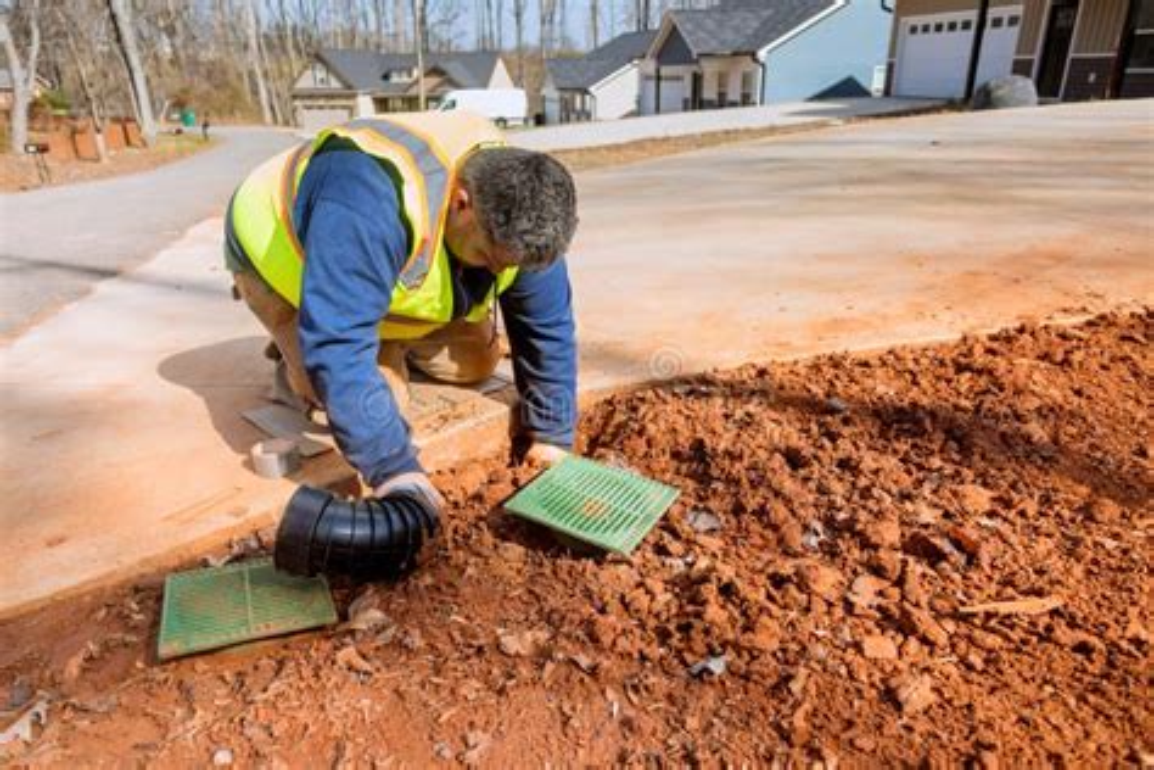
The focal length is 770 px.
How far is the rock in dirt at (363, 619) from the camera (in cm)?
163.4
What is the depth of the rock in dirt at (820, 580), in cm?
161.9
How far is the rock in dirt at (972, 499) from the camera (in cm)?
185.9
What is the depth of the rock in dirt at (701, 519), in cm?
189.9
